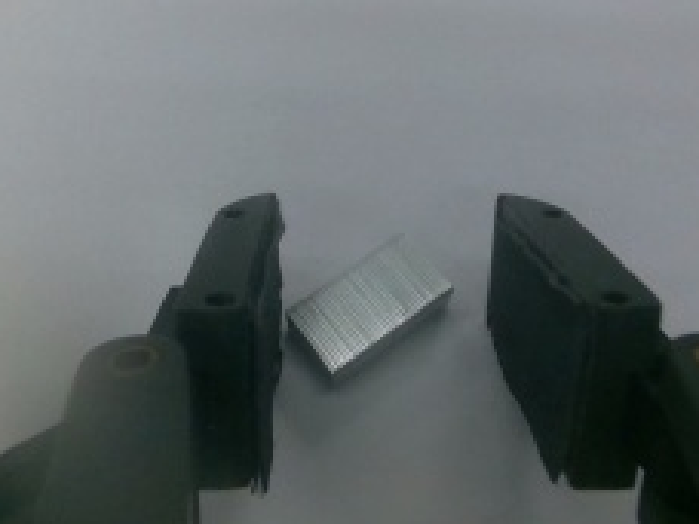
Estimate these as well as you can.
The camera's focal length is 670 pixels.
The longest visible dimension of the short shiny ridged metal strip @ (357, 314) is 2.4 centimetres.
The span of the short shiny ridged metal strip @ (357, 314) from edge to edge is 1.2 centimetres.
